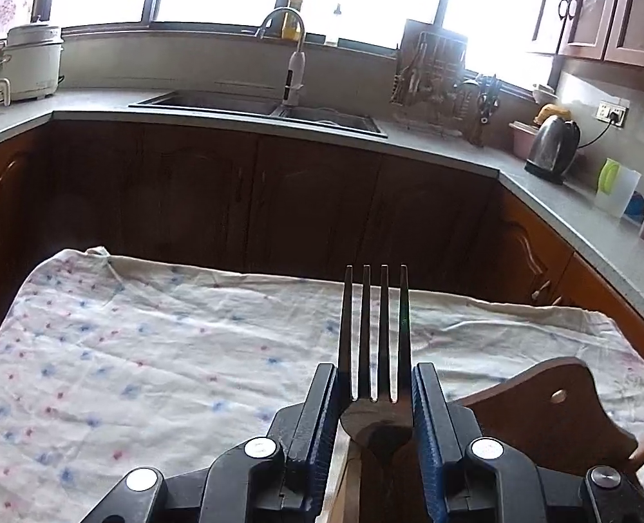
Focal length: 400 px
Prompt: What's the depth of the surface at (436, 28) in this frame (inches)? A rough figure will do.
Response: I'd estimate 50 in.

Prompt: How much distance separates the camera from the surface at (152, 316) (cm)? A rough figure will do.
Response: Looks like 37 cm.

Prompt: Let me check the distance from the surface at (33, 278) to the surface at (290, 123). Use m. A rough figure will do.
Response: That's roughly 0.84 m.

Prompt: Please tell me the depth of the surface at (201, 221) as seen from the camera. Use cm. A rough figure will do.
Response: Depth: 119 cm.

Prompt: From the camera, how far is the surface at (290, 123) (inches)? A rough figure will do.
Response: Close to 42 in.

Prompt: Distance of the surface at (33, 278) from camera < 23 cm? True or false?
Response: False

